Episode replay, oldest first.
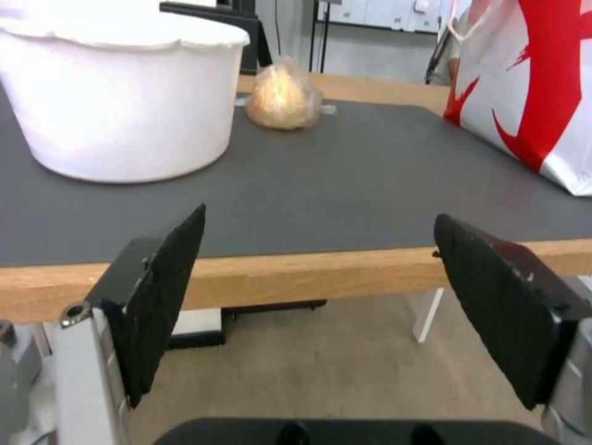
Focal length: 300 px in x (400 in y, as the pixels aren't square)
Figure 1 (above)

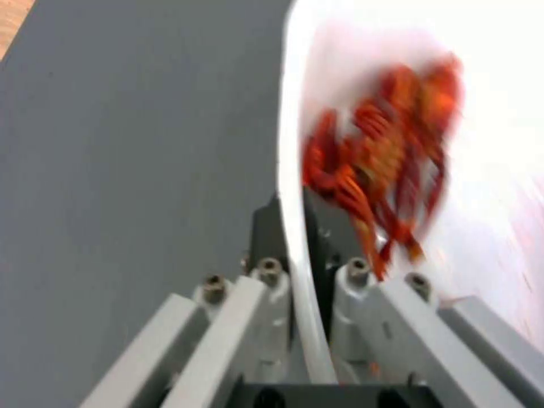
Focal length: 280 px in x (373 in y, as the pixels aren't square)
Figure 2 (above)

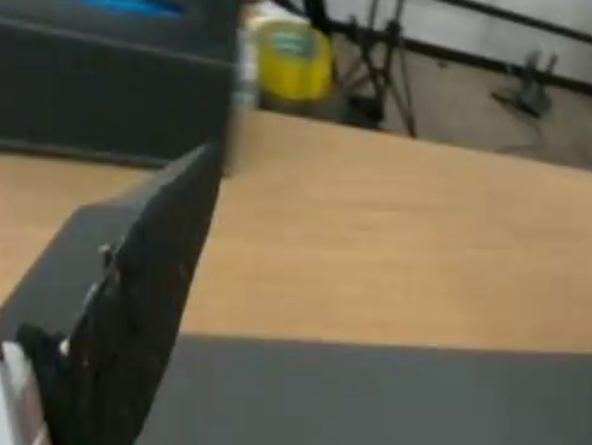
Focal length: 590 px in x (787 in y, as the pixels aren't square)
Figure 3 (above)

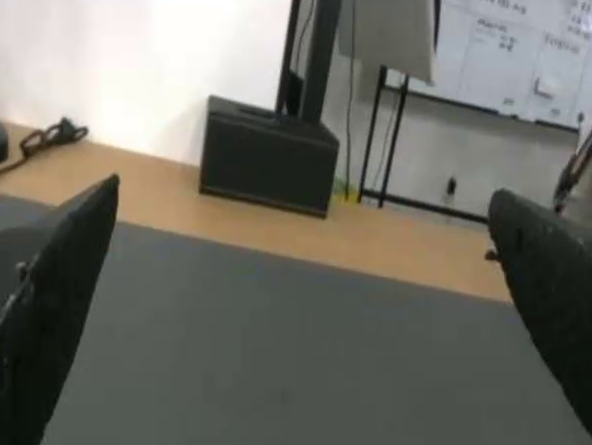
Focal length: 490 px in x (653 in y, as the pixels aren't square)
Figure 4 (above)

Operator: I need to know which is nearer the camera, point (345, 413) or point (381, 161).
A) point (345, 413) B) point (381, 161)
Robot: A) point (345, 413)
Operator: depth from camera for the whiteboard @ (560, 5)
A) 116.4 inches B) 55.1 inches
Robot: A) 116.4 inches
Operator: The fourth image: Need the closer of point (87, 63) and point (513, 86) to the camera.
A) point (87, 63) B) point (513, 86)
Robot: A) point (87, 63)
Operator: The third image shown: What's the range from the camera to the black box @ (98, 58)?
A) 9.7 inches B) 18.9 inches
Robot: B) 18.9 inches
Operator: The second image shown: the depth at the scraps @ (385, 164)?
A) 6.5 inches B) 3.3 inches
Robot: A) 6.5 inches
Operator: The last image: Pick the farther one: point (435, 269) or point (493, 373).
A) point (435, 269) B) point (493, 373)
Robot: A) point (435, 269)
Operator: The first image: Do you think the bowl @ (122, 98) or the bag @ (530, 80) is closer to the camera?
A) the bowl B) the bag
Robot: A) the bowl
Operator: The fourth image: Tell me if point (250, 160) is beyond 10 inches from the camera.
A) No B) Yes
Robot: B) Yes
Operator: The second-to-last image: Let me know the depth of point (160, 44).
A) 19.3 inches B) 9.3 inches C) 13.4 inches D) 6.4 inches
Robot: A) 19.3 inches
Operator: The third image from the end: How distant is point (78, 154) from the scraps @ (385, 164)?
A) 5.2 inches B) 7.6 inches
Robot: B) 7.6 inches
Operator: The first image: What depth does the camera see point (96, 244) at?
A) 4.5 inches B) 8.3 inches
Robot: B) 8.3 inches
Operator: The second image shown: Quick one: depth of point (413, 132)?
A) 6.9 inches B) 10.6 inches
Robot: A) 6.9 inches
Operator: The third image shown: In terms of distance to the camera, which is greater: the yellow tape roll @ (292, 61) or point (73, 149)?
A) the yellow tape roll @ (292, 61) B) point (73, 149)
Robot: A) the yellow tape roll @ (292, 61)
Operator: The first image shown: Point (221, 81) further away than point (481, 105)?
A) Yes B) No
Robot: B) No
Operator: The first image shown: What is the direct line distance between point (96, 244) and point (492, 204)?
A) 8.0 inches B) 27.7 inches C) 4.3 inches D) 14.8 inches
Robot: D) 14.8 inches
